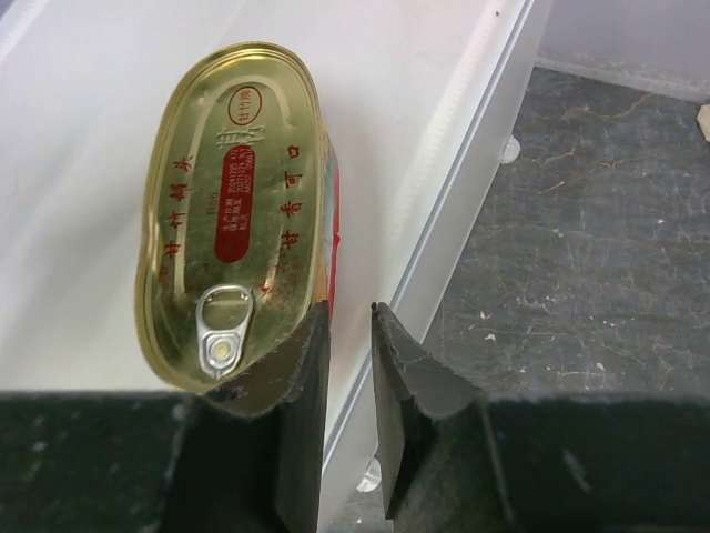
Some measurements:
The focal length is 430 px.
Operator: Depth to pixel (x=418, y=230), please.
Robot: 18.8 cm
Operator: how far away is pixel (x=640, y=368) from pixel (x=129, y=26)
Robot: 52.6 cm
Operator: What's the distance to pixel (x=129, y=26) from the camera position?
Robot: 26.2 cm
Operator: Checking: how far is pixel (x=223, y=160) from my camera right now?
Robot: 17.3 cm
